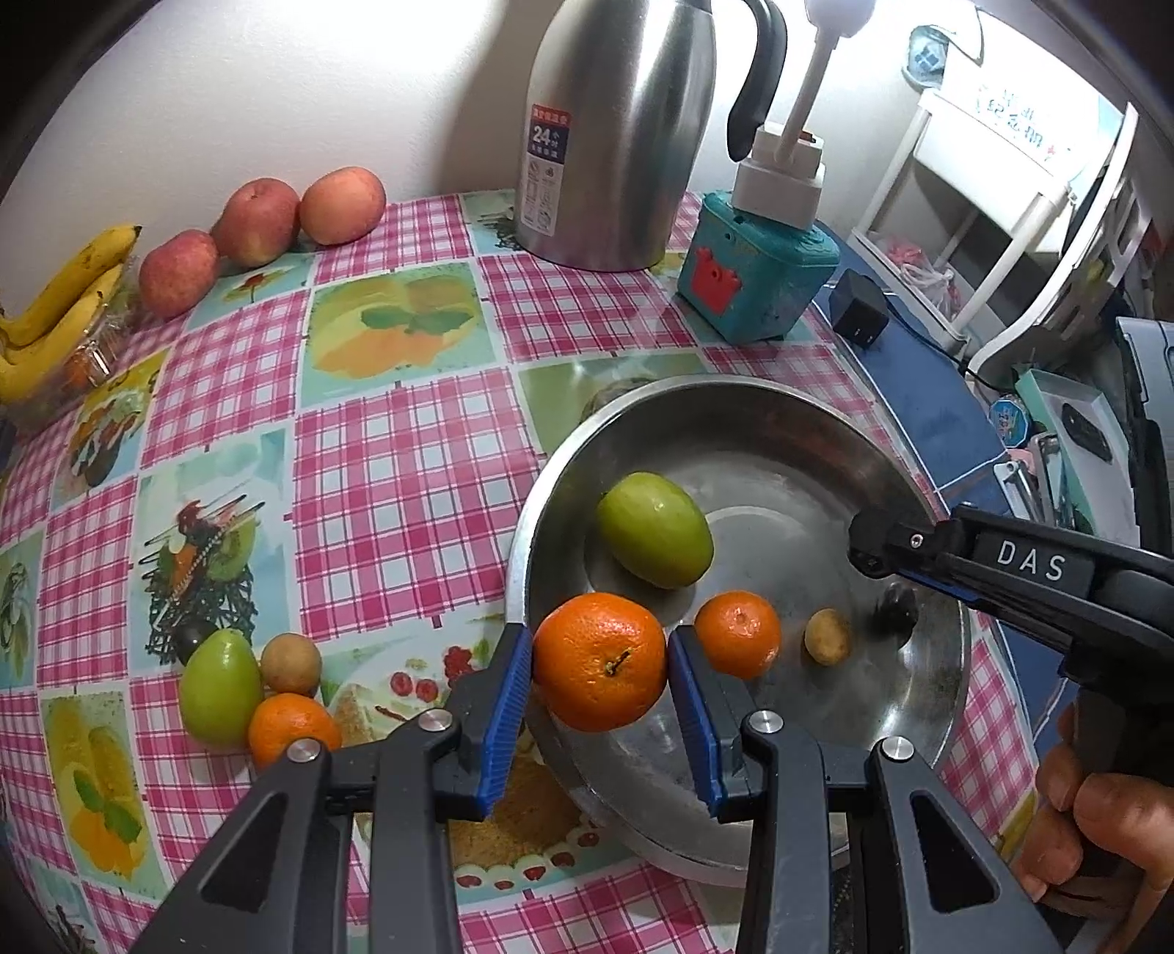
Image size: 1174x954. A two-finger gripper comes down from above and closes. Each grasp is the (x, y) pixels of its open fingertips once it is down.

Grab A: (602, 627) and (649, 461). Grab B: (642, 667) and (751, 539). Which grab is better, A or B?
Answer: A

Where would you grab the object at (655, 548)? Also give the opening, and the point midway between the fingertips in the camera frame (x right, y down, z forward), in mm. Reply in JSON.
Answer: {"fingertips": [[642, 636], [652, 467]], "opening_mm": 80, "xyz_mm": [23, 12, 195]}

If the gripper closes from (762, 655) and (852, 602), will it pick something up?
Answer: Yes

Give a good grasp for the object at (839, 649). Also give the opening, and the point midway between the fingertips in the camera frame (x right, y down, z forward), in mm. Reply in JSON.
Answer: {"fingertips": [[796, 584], [834, 698]], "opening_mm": 60, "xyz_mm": [106, 60, 192]}

